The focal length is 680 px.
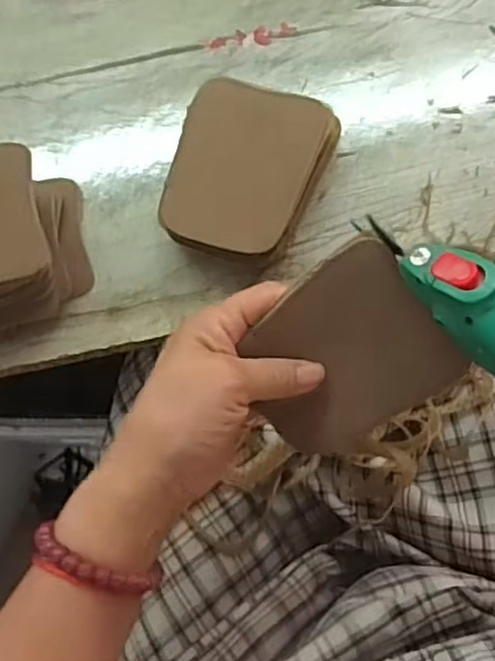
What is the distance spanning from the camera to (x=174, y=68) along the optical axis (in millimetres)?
529

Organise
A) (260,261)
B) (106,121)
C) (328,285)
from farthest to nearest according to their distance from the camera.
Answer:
(106,121)
(260,261)
(328,285)

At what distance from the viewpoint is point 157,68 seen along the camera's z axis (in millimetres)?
531

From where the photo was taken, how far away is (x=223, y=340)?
34.9 centimetres

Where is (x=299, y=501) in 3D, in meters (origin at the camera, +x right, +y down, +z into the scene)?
(0.039, 0.120, 0.480)

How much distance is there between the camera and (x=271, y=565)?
467 millimetres

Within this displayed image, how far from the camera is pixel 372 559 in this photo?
464 millimetres

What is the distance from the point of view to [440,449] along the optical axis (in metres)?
0.442

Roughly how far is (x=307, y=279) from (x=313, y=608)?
8.90 inches

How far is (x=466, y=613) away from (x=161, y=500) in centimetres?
16.9

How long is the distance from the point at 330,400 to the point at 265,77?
270mm

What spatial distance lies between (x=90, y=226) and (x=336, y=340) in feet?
0.740

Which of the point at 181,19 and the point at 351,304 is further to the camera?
the point at 181,19

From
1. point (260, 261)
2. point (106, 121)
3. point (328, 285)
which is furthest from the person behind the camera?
point (106, 121)

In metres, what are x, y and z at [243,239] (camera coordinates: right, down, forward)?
(0.000, -0.059, 0.450)

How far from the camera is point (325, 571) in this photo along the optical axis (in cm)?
45.8

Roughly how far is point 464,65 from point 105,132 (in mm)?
268

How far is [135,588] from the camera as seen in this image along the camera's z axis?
0.327 m

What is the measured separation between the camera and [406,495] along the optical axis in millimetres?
434

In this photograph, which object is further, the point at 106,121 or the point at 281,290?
the point at 106,121

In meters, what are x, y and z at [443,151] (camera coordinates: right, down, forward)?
(0.142, -0.129, 0.475)

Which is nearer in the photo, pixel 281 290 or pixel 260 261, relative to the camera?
pixel 281 290

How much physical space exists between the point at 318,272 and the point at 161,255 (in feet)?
0.577
